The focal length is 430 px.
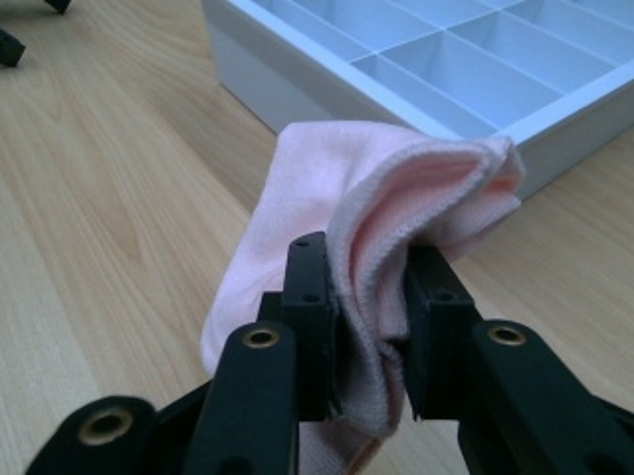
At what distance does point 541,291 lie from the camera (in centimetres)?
21.2

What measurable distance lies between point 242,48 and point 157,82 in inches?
3.92

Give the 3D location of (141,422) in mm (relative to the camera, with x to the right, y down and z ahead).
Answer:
(-23, 24, 56)

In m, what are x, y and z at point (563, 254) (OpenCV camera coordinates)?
(0.133, 0.009, 0.228)

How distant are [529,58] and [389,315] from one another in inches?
11.41

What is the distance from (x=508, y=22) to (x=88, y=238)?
30.6 centimetres

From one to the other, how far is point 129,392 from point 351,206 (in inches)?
5.72

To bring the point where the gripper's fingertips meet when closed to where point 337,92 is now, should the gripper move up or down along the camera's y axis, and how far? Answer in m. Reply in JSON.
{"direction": "up", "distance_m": 0.073}

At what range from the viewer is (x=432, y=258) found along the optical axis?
0.288 feet

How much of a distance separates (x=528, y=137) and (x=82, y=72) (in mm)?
323

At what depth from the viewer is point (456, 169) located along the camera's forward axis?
0.083m

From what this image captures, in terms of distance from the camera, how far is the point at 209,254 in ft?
0.731

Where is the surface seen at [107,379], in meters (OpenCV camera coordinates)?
(-0.087, 0.059, 0.181)

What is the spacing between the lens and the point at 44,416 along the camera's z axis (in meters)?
0.170

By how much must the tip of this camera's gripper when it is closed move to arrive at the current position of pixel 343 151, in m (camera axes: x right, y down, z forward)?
(-0.003, -0.030, 0.006)

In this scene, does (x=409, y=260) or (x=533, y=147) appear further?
(x=533, y=147)

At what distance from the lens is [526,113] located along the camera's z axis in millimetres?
256

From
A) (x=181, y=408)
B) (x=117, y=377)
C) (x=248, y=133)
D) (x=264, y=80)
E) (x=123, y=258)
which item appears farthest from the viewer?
(x=248, y=133)

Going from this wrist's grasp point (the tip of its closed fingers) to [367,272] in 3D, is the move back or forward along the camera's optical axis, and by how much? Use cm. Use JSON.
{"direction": "back", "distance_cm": 2.9}

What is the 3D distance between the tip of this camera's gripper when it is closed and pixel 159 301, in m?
0.128

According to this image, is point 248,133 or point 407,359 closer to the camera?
point 407,359

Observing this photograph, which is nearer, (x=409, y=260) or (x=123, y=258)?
(x=409, y=260)

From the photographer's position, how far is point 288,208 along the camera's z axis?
12.6cm

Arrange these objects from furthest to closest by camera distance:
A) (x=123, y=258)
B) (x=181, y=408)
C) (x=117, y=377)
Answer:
1. (x=123, y=258)
2. (x=117, y=377)
3. (x=181, y=408)

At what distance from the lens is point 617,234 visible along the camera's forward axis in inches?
9.36

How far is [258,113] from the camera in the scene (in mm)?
293

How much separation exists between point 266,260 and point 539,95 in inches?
8.12
